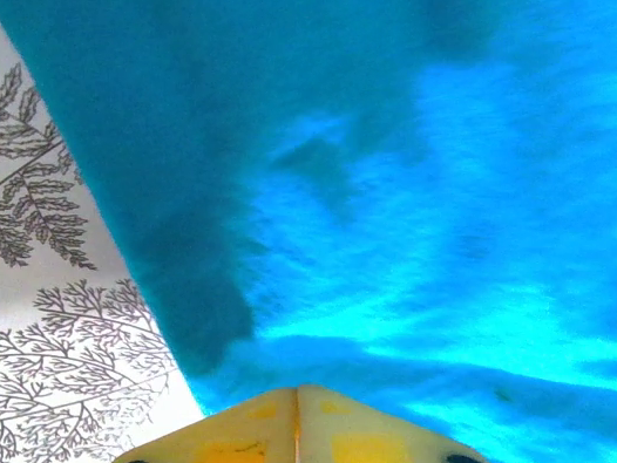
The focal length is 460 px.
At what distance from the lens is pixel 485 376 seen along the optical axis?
0.457 ft

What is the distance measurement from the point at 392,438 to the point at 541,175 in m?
0.080

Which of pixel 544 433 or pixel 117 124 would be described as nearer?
pixel 117 124

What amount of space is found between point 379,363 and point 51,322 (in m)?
0.086

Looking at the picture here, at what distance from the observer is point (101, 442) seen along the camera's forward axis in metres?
0.123

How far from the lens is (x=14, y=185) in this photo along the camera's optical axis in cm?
9.5

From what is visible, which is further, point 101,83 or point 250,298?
point 250,298

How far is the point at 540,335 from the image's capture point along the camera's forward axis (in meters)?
0.136

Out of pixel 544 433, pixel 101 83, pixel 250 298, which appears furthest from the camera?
pixel 544 433

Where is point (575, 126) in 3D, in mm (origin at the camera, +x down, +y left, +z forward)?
(-26, -65, 114)

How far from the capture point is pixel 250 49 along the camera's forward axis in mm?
91

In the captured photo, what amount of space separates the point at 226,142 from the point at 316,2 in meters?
0.033

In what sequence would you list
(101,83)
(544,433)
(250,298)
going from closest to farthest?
(101,83) → (250,298) → (544,433)

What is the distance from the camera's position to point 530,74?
105 millimetres

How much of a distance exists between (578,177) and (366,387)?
0.080 meters

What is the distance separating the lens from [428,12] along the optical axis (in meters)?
0.095

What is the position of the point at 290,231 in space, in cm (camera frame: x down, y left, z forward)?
(0.0, 0.4, 10.7)

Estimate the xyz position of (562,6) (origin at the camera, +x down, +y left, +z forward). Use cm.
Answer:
(-4.9, -5.5, 10.1)

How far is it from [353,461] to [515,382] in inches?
3.60

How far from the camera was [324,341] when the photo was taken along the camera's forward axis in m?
0.121

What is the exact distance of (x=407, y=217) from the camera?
0.111 metres

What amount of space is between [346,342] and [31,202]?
0.274 feet

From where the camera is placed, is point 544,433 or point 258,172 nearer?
point 258,172
